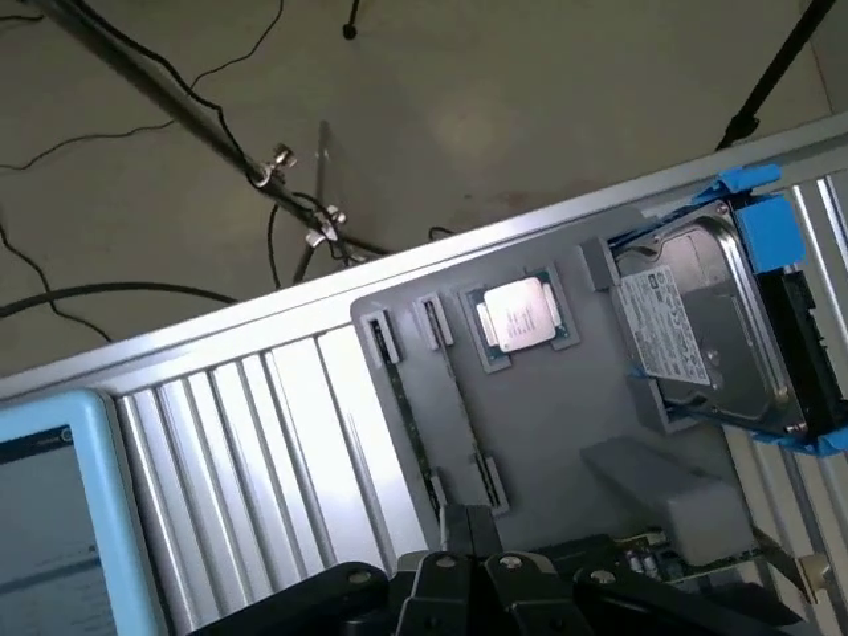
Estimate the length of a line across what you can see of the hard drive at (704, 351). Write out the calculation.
Actual size ≈ 9.9 cm
Endpoints: (662, 226), (729, 422)
Apparent size = √((729 - 662)² + (422 - 226)²) = 207 px
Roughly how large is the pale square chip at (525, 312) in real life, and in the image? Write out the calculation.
Actual size ≈ 4.5 cm
Endpoints: (484, 326), (550, 305)
Apparent size = √((550 - 484)² + (326 - 305)²) = 69 px
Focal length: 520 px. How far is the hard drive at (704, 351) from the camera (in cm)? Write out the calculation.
Depth = focal length · actual size / apparent size = 520 · 9.9 / 207 = 24.9 cm
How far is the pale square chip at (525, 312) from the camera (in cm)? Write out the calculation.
Depth = focal length · actual size / apparent size = 520 · 4.5 / 69 = 33.9 cm
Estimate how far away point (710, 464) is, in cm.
34.7
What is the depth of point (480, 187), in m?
1.227
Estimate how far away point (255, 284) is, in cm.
121.3
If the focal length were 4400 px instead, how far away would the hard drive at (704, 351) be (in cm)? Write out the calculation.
Depth = focal length · actual size / apparent size = 4400 · 9.9 / 207 = 210.4 cm
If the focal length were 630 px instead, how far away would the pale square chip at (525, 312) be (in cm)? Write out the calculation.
Depth = focal length · actual size / apparent size = 630 · 4.5 / 69 = 41.1 cm
